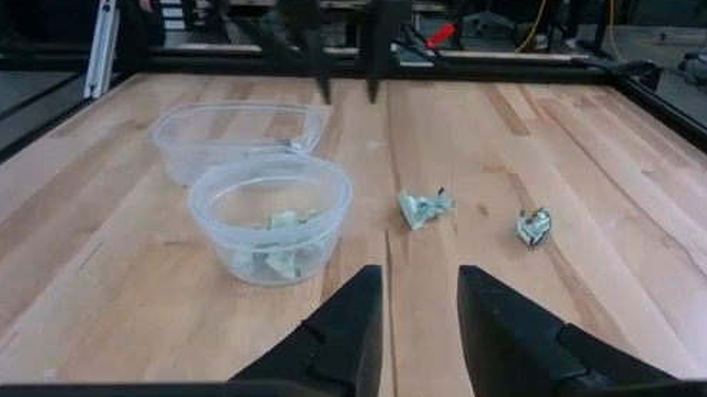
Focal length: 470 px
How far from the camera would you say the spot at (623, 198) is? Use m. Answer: 0.404
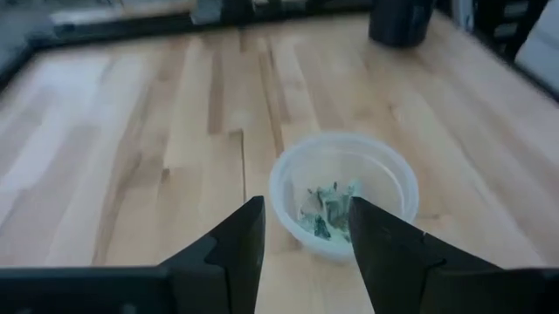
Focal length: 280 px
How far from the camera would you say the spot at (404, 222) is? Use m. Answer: 0.081
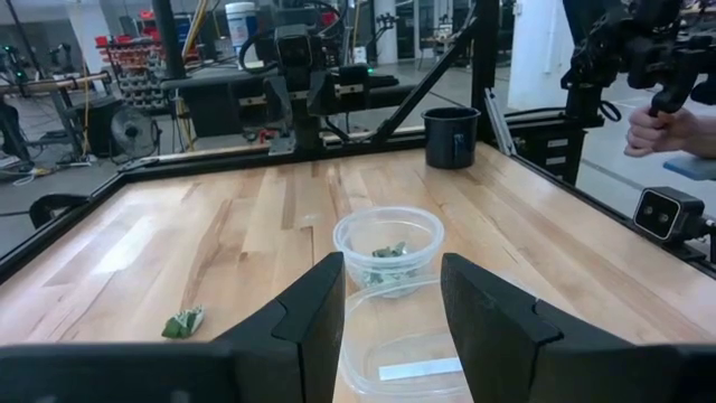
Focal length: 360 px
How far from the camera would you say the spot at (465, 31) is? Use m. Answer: 0.672
